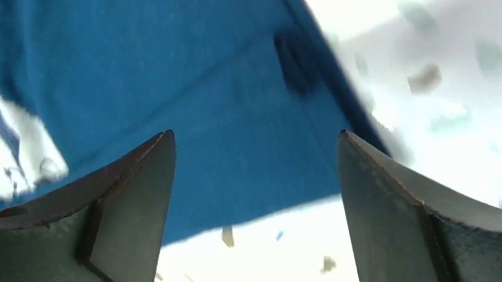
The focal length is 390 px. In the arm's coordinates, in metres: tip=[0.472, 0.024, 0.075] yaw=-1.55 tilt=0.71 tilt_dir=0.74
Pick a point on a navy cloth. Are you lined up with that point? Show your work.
Navy cloth: at (223, 62)
Spot straight below the gripper: (309, 96)
Error right in the image ≈ -0.052 m
Error up in the image ≈ 0.009 m
Image right, in the arm's axes = (cos(yaw), sin(yaw)) = (cos(-1.55), sin(-1.55)) = (0.021, -1.000)
Image up, in the arm's axes = (-sin(yaw), cos(yaw)) = (1.000, 0.021)
Move = error right × image right + error up × image up = -0.052 × (0.021, -1.000) + 0.009 × (1.000, 0.021) = (0.008, 0.052) m
Goal = tip + move = (0.472, 0.024) + (0.008, 0.052) = (0.480, 0.076) m
Length of the move = √(0.008² + 0.052²) = 0.053 m
Lined up (within 0.02 m)? 0.053 ≥ 0.02, so no
